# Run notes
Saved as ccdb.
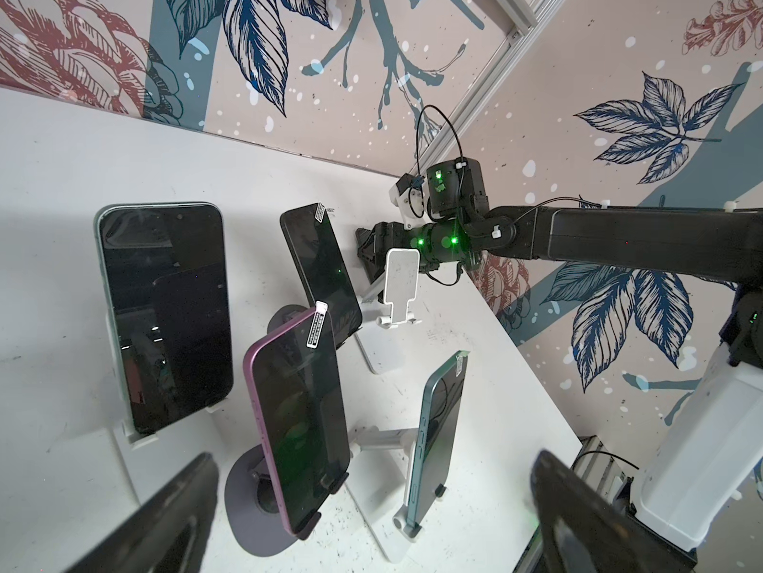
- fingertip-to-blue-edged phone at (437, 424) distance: 202 millimeters
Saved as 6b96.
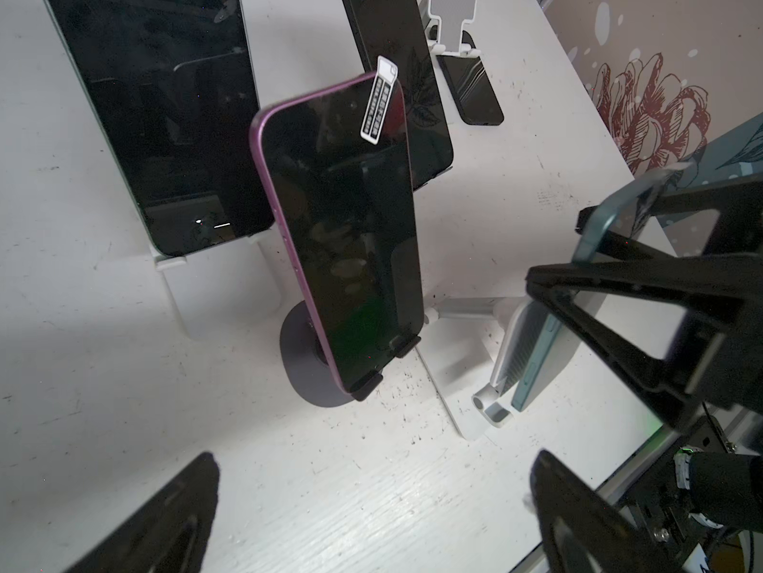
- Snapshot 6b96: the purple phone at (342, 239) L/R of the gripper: left
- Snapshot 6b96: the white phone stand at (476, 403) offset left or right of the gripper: right by 80 millimeters
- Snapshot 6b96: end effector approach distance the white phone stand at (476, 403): 116 millimeters
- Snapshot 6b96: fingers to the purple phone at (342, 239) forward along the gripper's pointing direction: 77 millimeters
